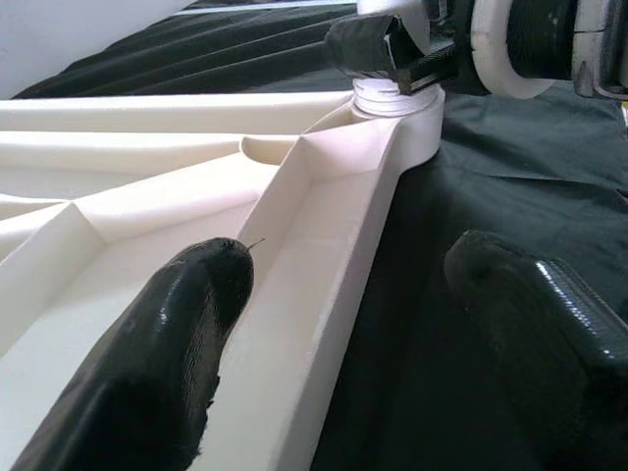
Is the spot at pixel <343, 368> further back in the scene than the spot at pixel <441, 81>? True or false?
False
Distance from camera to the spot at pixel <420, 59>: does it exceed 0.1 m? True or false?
True
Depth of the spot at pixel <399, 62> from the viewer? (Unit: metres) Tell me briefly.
Approximately 0.188 m.
